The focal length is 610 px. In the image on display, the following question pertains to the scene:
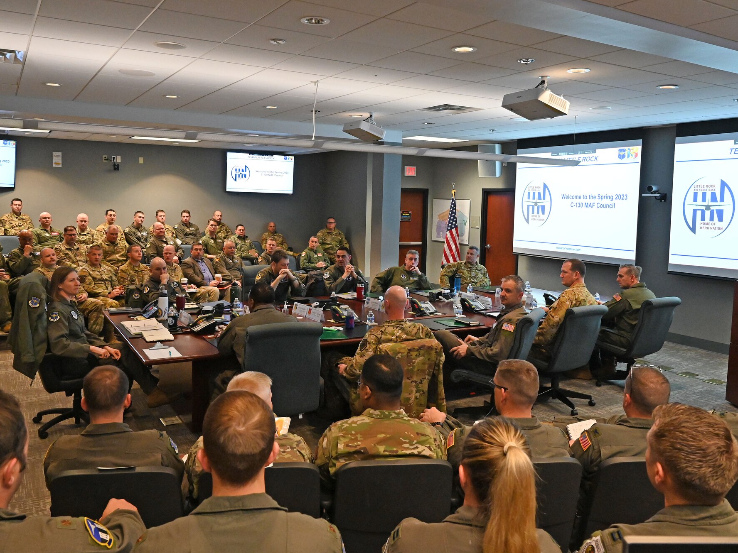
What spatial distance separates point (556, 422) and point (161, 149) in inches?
450

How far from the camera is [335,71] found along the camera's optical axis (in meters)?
5.58

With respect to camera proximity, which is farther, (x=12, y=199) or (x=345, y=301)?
(x=12, y=199)

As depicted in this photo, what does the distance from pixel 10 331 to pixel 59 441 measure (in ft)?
8.31

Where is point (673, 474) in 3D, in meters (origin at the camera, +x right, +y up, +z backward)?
(0.76, -0.49, -1.51)

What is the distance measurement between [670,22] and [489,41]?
123 cm

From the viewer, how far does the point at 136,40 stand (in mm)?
4674

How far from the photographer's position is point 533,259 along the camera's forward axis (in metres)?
10.9

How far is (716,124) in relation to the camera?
7.87m

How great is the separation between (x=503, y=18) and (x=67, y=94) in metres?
6.08

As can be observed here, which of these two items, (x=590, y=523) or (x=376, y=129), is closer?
(x=590, y=523)

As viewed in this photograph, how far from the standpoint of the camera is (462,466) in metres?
1.64

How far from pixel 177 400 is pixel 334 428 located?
127 inches

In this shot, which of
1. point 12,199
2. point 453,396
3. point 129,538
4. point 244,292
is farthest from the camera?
point 12,199

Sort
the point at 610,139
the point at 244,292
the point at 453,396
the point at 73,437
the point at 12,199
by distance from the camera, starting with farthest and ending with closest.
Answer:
the point at 12,199 > the point at 610,139 > the point at 244,292 > the point at 453,396 > the point at 73,437

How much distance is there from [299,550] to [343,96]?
609cm

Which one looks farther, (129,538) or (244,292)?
(244,292)

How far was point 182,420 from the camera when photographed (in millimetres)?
4905

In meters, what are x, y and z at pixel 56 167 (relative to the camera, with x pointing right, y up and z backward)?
(-5.92, 2.06, -11.68)

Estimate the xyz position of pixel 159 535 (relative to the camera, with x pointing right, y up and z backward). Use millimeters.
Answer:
(-497, -614, -1459)

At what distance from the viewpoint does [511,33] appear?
4086 millimetres

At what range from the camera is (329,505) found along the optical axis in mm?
2436

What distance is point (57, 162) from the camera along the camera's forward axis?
11659mm
